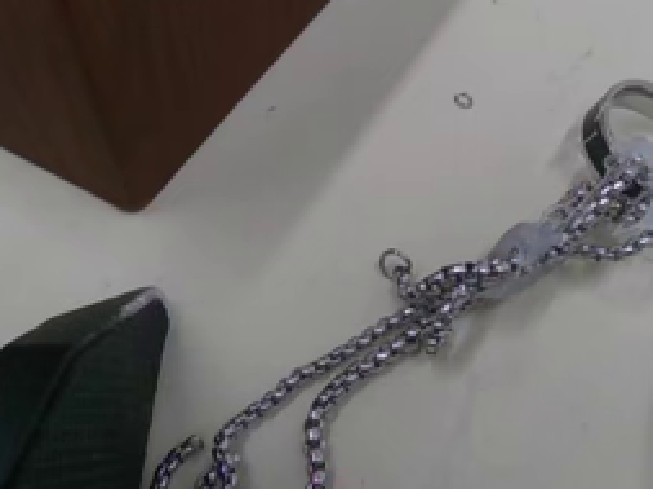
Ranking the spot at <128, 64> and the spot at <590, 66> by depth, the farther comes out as the spot at <590, 66>.
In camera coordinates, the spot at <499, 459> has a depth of 91 millimetres.
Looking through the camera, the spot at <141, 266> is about 106 millimetres away.
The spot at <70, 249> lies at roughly 108 millimetres from the camera.
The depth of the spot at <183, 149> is 115 millimetres.
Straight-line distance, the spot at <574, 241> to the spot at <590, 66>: 44 millimetres.
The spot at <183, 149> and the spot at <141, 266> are 20 millimetres apart.
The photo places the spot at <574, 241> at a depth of 101 millimetres.
